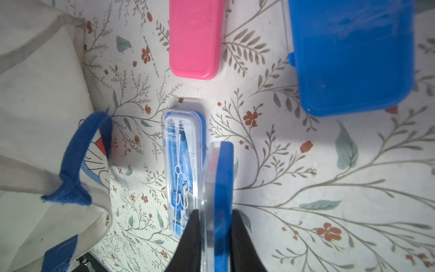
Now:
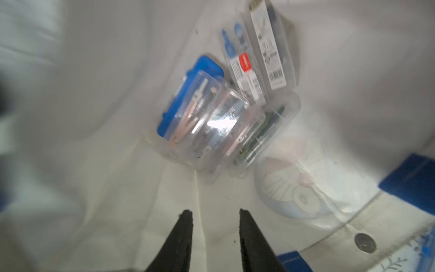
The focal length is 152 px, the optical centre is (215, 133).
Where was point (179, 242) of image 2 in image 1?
on the gripper
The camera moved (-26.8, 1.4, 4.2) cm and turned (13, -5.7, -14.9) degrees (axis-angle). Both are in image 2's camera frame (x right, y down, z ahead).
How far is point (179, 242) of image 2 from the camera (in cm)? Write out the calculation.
Same point in image 1: it moves with the camera, so can't triangulate
Estimated depth: about 6.8 cm
